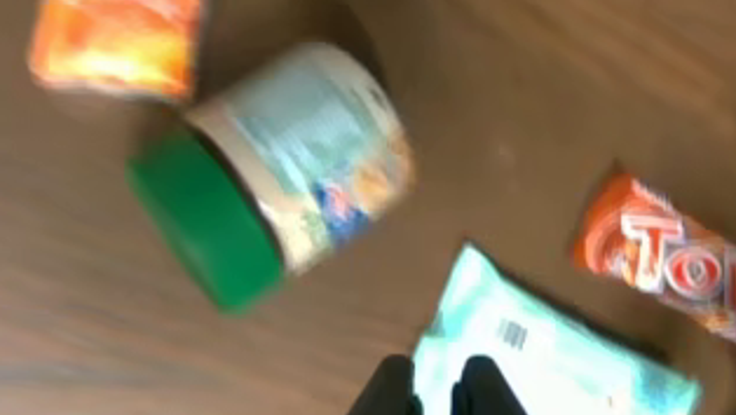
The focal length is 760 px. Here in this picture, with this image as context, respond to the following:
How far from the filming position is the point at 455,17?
1.140 feet

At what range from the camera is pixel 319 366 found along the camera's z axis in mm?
321

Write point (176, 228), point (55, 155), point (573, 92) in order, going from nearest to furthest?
point (176, 228), point (55, 155), point (573, 92)

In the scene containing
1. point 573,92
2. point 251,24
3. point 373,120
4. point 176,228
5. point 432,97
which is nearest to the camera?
point 176,228

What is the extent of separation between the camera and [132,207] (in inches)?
11.85

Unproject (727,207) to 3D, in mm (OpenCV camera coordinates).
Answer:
(191, 0, 391)

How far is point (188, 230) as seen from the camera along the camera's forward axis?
248 mm

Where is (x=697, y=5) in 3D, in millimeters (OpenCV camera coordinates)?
(179, -109, 392)

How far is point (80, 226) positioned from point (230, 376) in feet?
0.265

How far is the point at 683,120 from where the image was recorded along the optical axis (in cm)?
38.5

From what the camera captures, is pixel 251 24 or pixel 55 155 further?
pixel 251 24

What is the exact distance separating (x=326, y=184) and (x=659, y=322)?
0.673 feet

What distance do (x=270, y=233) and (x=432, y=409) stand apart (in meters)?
0.125

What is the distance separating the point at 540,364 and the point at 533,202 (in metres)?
0.075

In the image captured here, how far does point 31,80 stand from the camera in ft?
0.956

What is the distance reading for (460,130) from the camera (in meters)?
0.346

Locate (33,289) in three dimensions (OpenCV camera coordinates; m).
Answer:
(-0.120, 0.029, 0.290)

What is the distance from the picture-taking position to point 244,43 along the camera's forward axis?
1.039 feet

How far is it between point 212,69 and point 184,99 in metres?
0.017

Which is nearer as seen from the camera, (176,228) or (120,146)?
(176,228)

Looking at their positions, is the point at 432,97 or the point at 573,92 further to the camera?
the point at 573,92

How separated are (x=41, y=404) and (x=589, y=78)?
274mm

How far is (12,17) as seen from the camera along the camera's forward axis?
0.290m
